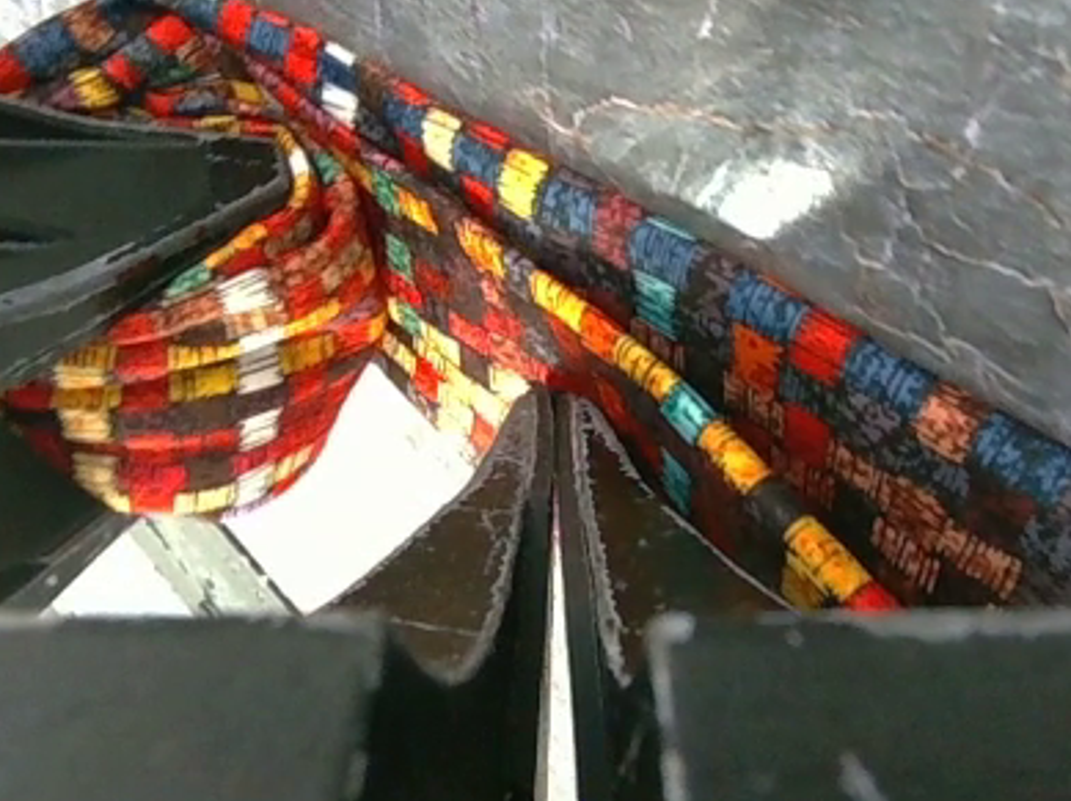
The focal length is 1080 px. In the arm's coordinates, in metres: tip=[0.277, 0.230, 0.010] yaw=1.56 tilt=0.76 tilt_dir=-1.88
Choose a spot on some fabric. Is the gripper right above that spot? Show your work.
Fabric: at (430, 249)
Spot straight below the gripper: (589, 400)
Offset right in the image: about -0.024 m
Offset up in the image: about 0.018 m
Image right, in the arm's axes = (cos(yaw), sin(yaw)) = (cos(1.56), sin(1.56)) = (0.011, 1.000)
Image up, in the arm's axes = (-sin(yaw), cos(yaw)) = (-1.000, 0.011)
Move = offset right * image right + offset up * image up = -0.024 * (0.011, 1.000) + 0.018 * (-1.000, 0.011) = (-0.018, -0.024) m
Goal = tip + move = (0.277, 0.230) + (-0.018, -0.024) = (0.259, 0.206) m
Length of the move = sqrt((-0.018)^2 + (-0.024)^2) = 0.030 m
Lined up (within 0.02 m)? 0.030 >= 0.02, so no
